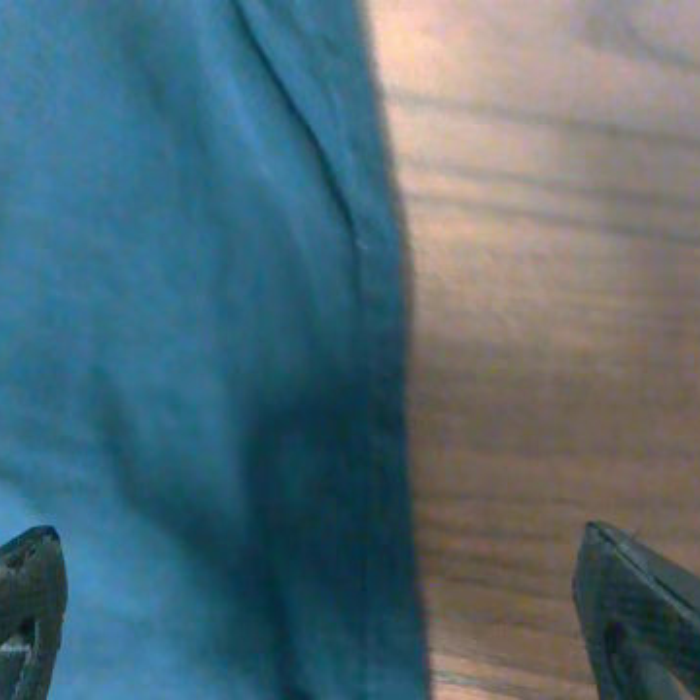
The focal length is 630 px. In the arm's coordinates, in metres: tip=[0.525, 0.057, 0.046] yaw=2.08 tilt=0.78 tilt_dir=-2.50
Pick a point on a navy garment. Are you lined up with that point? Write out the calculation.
Navy garment: at (51, 263)
Spot straight below the gripper: (346, 576)
Error right in the image ≈ -0.082 m
Error up in the image ≈ 0.083 m
Image right, in the arm's axes = (cos(yaw), sin(yaw)) = (cos(2.08), sin(2.08)) = (-0.487, 0.873)
Image up, in the arm's axes = (-sin(yaw), cos(yaw)) = (-0.873, -0.487)
Move = error right × image right + error up × image up = -0.082 × (-0.487, 0.873) + 0.083 × (-0.873, -0.487) = (-0.033, -0.112) m
Target = tip + move = (0.525, 0.057) + (-0.033, -0.112) = (0.492, -0.055) m
Length of the move = √((-0.033)² + (-0.112)²) = 0.117 m
Lined up (within 0.02 m)? 0.117 ≥ 0.02, so no
